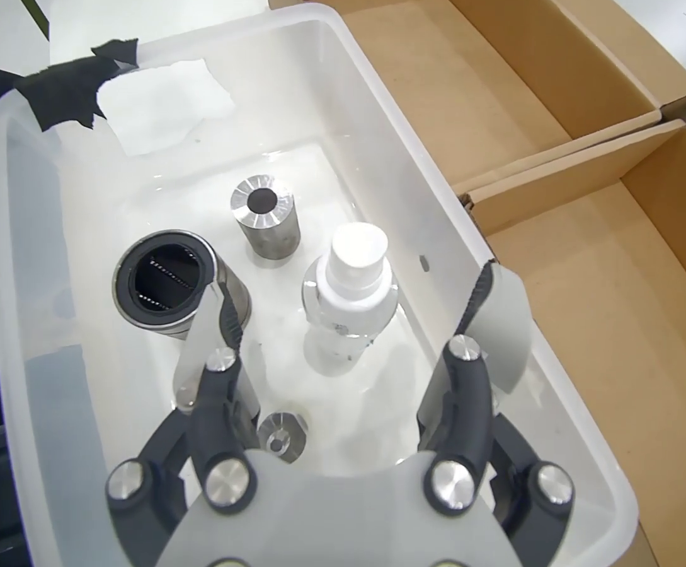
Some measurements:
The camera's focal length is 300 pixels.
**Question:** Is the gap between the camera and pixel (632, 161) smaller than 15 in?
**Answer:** yes

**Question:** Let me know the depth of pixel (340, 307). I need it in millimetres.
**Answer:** 106 mm

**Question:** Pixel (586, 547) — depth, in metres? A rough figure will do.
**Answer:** 0.10 m

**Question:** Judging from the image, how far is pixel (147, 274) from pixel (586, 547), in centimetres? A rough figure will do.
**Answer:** 22 cm

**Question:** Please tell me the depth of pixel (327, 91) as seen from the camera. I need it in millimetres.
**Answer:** 210 mm

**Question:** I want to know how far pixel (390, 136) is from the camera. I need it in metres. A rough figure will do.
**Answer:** 0.15 m

